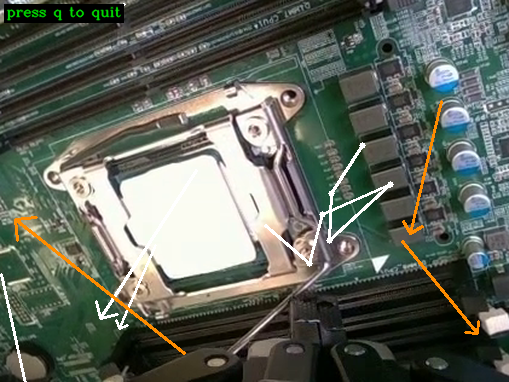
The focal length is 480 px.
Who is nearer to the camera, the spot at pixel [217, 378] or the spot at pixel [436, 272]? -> spot at pixel [217, 378]
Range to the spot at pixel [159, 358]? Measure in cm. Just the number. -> 20.5
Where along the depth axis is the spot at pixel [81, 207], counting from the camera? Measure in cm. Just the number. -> 17.6
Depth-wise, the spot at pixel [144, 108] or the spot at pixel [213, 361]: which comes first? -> spot at pixel [213, 361]
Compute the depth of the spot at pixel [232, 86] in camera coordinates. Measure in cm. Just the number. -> 14.7
